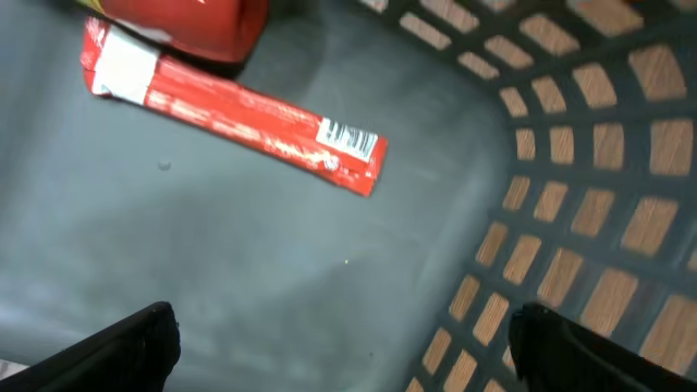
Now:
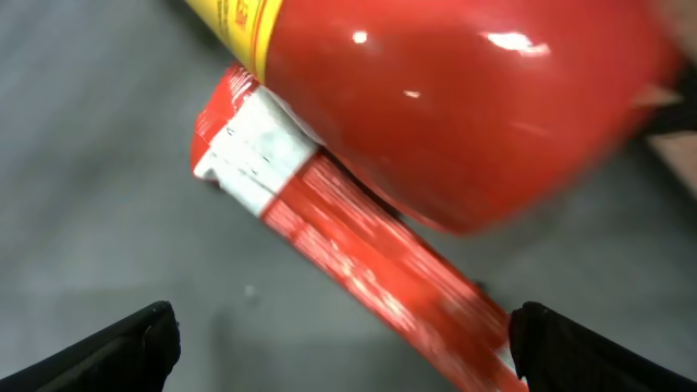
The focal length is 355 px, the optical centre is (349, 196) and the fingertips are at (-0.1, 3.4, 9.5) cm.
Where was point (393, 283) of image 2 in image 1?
[236, 115]
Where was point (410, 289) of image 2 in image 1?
[247, 115]
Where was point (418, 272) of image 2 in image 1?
[249, 105]
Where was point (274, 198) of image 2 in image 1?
[148, 89]
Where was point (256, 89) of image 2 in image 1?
[110, 27]
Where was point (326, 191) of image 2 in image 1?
[177, 75]
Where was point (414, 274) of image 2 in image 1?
[246, 106]
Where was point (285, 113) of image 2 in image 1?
[134, 32]
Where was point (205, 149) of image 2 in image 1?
[93, 74]
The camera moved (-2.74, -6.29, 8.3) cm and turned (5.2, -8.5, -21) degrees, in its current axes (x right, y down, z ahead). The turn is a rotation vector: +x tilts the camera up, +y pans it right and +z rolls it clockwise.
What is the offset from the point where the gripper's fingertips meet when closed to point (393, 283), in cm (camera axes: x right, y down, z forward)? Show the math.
Same point in image 1: (236, 115)
Lens distortion: small
Without the rotation = (236, 115) rotated by (-5.2, 8.5, 21) degrees = (321, 126)
Parallax in y = 126 − 283 = -157 px
Pixels from centre = 126 − 196 = -70 px
Depth = (focal length × move down − pixels from centre × move ahead) ÷ parallax = (355 × (-6.29) − (-70) × 8.3) ÷ (-157) = (-2232.95 − (-581)) ÷ (-157) = -1651.95 ÷ (-157) = 10.5 cm
Right of the camera = (x − centre x) × depth ÷ focal length = (393 − 349) × 10.5 ÷ 355 = 1.3 cm
Down from the camera = (y − centre y) × depth ÷ focal length = (283 − 196) × 10.5 ÷ 355 = 2.6 cm
From the fingertips = (right, down, depth) − fingertips = (1.3, 2.6, 10.5) − (-0.1, 3.4, 9.5) = (1.4, -0.8, 1.0) cm
Between the fingers? maybe
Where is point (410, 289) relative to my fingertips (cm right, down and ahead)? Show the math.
Same point in image 1: (247, 115)
Lens distortion: small
Without the rotation = (247, 115) rotated by (-5.2, 8.5, 21) degrees = (331, 129)
Parallax in y = 129 − 289 = -160 px
Pixels from centre = 129 − 196 = -67 px
Depth = (focal length × move down − pixels from centre × move ahead) ÷ parallax = (355 × (-6.29) − (-67) × 8.3) ÷ (-160) = (-2232.95 − (-556.1)) ÷ (-160) = -1676.85 ÷ (-160) = 10.5 cm
Right of the camera = (x − centre x) × depth ÷ focal length = (410 − 349) × 10.5 ÷ 355 = 1.8 cm
Down from the camera = (y − centre y) × depth ÷ focal length = (289 − 196) × 10.5 ÷ 355 = 2.8 cm
From the fingertips = (right, down, depth) − fingertips = (1.8, 2.8, 10.5) − (-0.1, 3.4, 9.5) = (1.9, -0.6, 1.0) cm
Between the fingers? maybe
